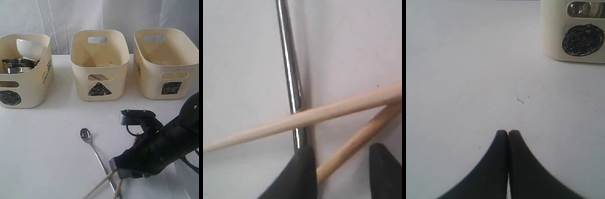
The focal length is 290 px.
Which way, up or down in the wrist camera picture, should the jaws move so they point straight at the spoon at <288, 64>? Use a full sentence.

In the gripper's camera frame, the direction toward the spoon at <288, 64> is up.

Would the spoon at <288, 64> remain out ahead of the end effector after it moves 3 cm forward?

Yes

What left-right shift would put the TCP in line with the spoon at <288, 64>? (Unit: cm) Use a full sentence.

The side-to-side move that centers the gripper on the spoon at <288, 64> is 2.3 cm left.

